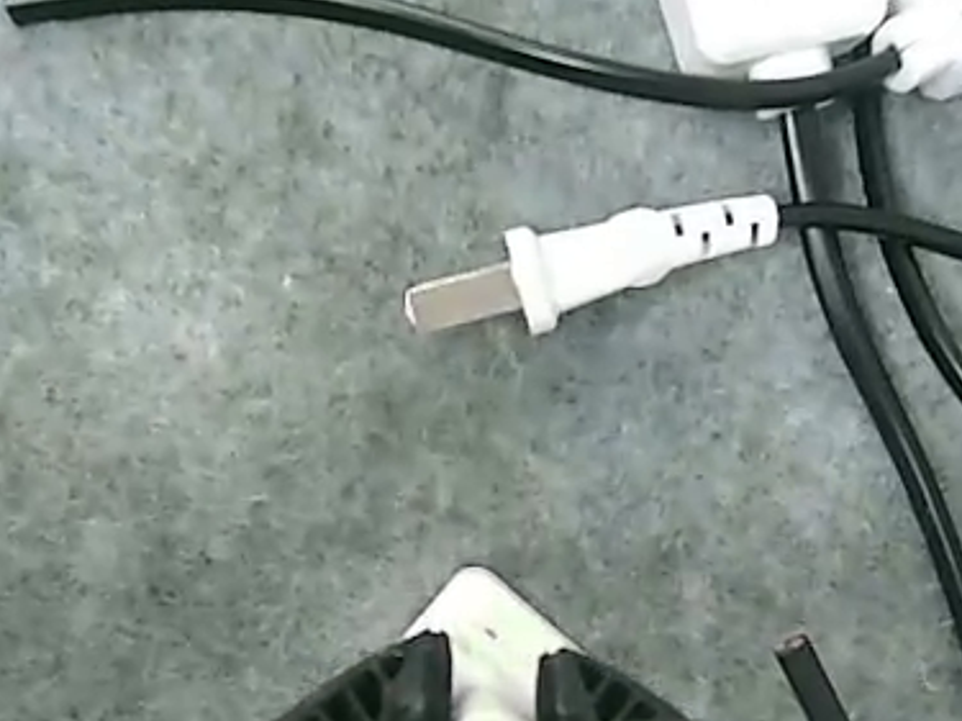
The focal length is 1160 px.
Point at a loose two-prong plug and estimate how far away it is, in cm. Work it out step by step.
Location: (601, 262)
Opposite edges: (406, 301), (775, 241)
Apparent span = √((775 - 406)² + (301 - 241)²) = 374 px
Real span ≈ 5.9 cm
Depth = focal length · real span / apparent span = 1160 · 5.9 / 374 = 18.3 cm
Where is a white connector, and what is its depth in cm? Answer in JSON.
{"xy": [486, 611], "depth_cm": 18.7}
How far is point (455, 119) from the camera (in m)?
0.194
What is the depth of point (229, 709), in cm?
19.0
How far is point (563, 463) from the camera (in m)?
0.192
